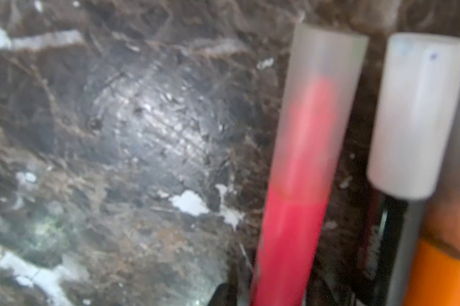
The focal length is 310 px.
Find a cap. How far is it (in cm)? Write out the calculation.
Pixel: (426, 61)
Endpoints: (377, 109), (451, 122)
Size in pixels = sqrt((451 - 377)^2 + (122 - 109)^2) = 75 px
Actual size ≈ 1.5 cm
Distance = focal length * actual size / size in pixels = 310 * 1.5 / 75 = 6.2 cm
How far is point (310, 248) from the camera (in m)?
0.077
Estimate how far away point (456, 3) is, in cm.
6.7
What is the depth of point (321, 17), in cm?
7.0
